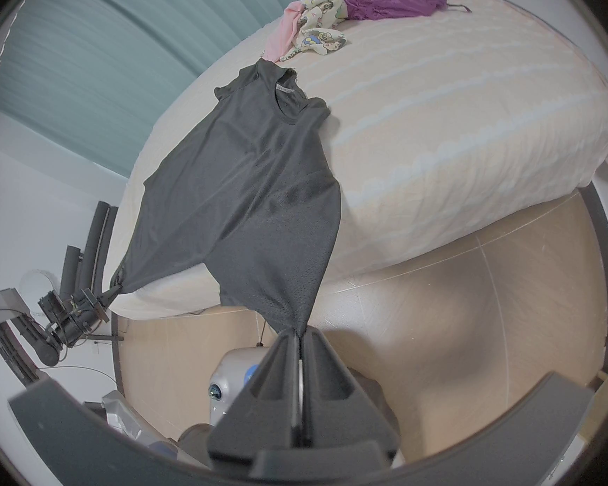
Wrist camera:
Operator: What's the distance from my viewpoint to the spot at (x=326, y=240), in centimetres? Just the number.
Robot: 14.2
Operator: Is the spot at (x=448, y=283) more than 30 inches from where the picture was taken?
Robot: nope
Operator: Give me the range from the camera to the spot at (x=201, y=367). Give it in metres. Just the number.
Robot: 0.743
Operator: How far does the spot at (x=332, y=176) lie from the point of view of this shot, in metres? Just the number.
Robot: 0.177
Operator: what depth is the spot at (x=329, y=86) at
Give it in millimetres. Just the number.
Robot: 224
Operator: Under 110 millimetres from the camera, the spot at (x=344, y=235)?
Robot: nope
